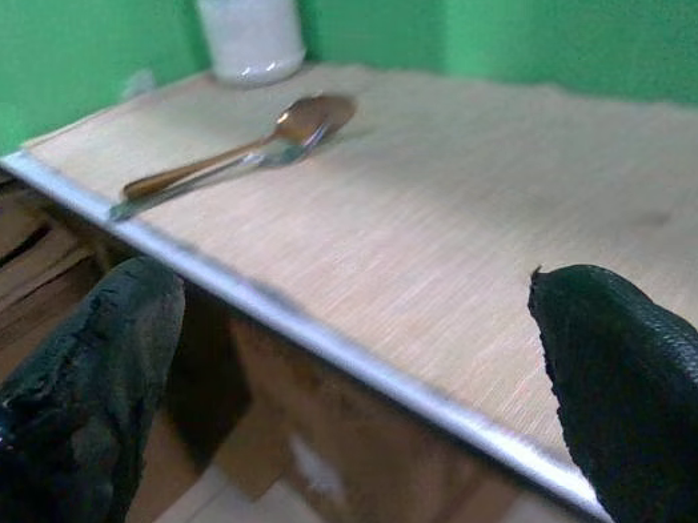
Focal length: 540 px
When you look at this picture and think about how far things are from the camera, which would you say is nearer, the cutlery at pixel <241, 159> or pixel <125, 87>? cutlery at pixel <241, 159>
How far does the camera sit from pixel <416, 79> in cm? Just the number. 51.8
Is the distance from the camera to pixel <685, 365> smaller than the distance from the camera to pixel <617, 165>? yes
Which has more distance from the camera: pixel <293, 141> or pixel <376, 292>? pixel <293, 141>
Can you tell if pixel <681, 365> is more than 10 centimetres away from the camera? no
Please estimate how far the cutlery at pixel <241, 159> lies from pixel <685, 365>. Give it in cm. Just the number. 38.7
